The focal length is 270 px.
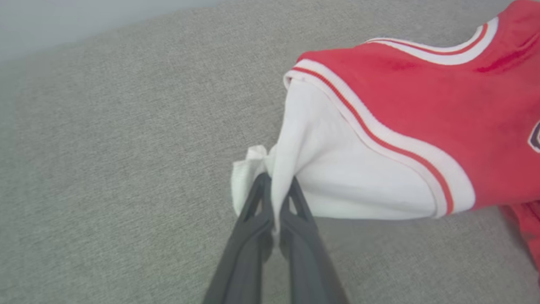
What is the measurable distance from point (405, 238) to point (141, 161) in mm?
192

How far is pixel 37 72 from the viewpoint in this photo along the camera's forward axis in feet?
0.848

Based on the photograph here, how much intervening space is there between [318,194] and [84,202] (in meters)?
0.162

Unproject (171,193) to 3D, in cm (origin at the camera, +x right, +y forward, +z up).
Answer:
(-6.8, 18.6, -2.9)

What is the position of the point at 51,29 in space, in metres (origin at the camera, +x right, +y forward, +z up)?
(-0.315, 0.391, 0.177)

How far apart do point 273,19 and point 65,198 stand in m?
0.243

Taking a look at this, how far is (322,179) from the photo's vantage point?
119 millimetres

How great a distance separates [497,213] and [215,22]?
30.2cm

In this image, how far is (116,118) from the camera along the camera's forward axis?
0.220 meters

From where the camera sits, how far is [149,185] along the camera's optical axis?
0.189 m

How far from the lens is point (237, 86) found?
0.232 metres

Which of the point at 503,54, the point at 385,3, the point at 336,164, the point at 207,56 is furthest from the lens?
the point at 385,3

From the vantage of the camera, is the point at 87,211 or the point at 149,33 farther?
the point at 149,33

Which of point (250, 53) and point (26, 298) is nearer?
point (26, 298)

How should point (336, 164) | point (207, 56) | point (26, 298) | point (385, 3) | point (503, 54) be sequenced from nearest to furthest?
point (336, 164)
point (26, 298)
point (503, 54)
point (207, 56)
point (385, 3)

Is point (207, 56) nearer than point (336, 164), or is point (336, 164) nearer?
point (336, 164)

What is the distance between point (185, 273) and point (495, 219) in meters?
0.212

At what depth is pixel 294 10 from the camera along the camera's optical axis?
0.951 feet

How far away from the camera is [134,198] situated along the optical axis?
0.606 feet

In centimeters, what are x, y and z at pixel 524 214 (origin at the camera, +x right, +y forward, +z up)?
(17.4, 16.7, -4.3)

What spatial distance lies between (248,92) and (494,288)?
226mm

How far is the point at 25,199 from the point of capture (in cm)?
18.8

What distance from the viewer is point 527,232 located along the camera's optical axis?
0.166 meters
